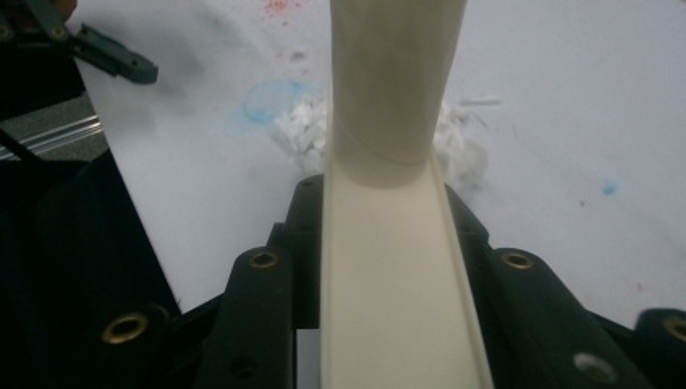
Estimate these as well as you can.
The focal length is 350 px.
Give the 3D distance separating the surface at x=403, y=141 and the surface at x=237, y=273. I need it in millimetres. 50 millimetres.
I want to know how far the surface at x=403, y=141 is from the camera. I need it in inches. 3.5 inches.
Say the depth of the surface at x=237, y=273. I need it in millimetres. 69 millimetres.
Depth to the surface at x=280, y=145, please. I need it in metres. 0.216 metres.
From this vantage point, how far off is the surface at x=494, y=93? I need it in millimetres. 249 millimetres.
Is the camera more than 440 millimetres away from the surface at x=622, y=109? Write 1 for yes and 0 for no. 0
